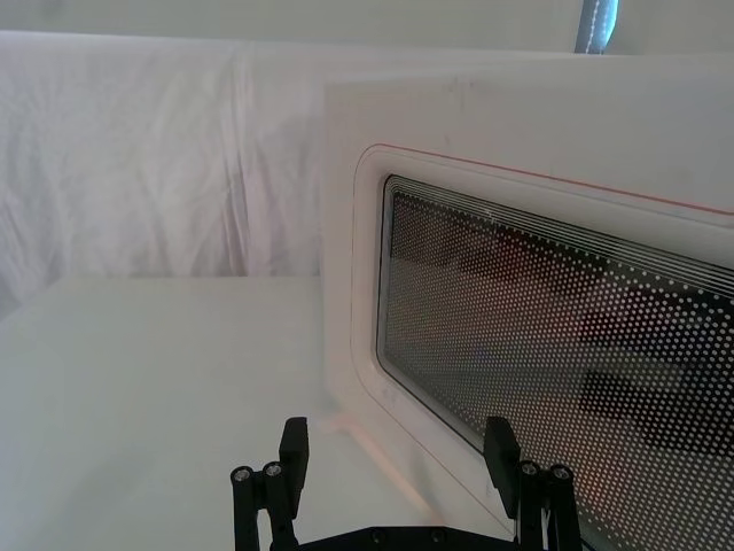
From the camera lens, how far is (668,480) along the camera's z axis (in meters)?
0.158

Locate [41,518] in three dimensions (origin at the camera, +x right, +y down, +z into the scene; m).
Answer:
(-0.204, 0.150, 0.280)

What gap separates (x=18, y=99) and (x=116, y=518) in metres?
0.569

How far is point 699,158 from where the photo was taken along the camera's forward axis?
0.124m

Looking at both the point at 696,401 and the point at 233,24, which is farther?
the point at 233,24

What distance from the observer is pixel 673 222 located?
0.134 m

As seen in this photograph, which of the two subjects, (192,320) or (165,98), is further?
(165,98)

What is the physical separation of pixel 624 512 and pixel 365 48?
0.607 metres

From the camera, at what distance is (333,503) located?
295mm

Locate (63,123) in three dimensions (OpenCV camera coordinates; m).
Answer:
(-0.408, -0.204, 0.599)

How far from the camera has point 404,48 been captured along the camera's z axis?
0.621m

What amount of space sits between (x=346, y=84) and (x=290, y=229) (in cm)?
43.6

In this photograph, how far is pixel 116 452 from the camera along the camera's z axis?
1.090 feet

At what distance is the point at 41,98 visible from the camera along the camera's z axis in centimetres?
58.6

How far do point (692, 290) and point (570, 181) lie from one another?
5.2 cm

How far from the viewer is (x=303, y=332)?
1.649ft

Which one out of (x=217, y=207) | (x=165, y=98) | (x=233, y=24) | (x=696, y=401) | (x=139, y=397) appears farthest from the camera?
(x=233, y=24)

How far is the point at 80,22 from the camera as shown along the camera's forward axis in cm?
76.4

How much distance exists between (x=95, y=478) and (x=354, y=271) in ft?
0.754

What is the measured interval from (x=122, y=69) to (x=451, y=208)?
56.7 centimetres

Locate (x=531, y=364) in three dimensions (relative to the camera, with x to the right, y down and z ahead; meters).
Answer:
(0.071, 0.039, 0.199)

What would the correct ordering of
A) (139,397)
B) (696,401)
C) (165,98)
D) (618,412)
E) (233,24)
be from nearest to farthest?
(696,401), (618,412), (139,397), (165,98), (233,24)
